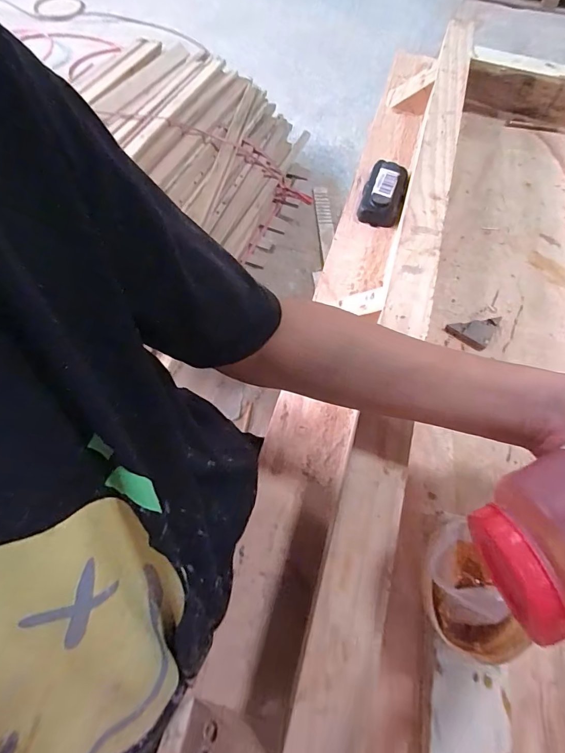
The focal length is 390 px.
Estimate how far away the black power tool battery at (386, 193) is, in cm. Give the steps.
Opposite edges: (393, 162), (373, 227)
True size ≈ 9.2 cm
Size in pixels = √((393 − 373)² + (227 − 162)²) = 68 px
Depth = focal length × true size / size in pixels = 390 × 9.2 / 68 = 52.8 cm
